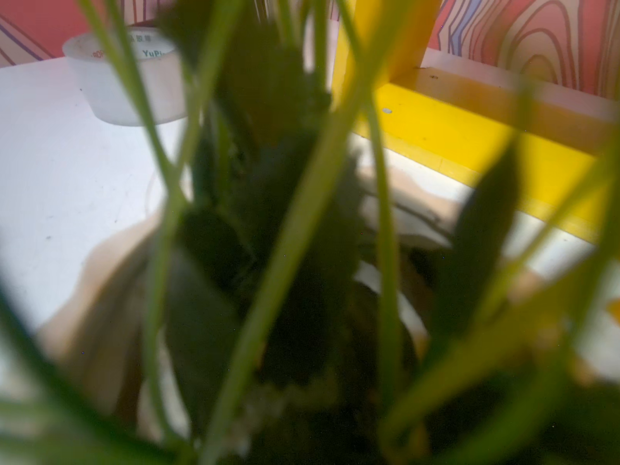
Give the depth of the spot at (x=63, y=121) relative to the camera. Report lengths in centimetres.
22.2 centimetres

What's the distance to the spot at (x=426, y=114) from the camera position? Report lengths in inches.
10.0 inches

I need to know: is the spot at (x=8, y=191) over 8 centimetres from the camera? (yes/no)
yes

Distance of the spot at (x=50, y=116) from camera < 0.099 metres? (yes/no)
no

